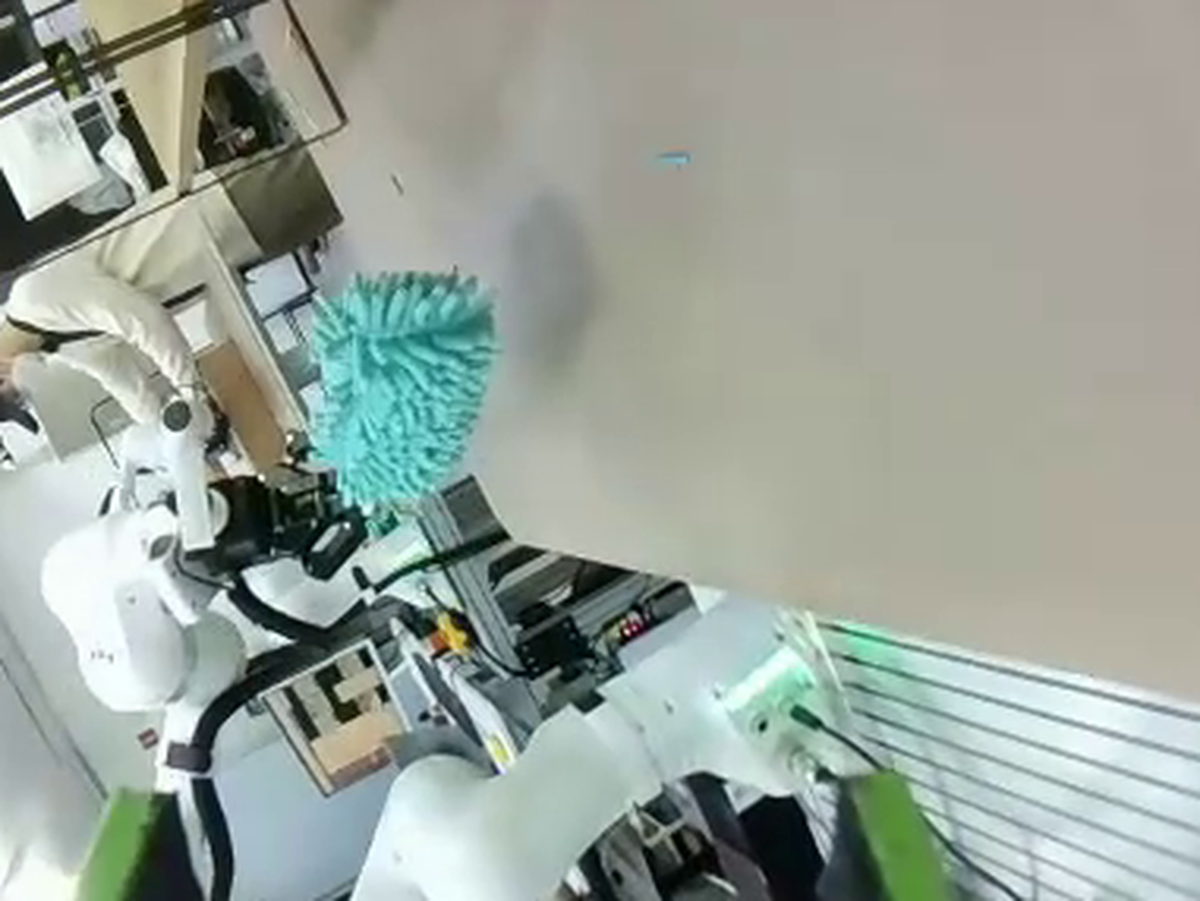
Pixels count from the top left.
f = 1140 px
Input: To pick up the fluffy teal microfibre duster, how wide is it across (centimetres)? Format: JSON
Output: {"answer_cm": 11}
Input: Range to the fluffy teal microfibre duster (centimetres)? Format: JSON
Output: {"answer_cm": 68}
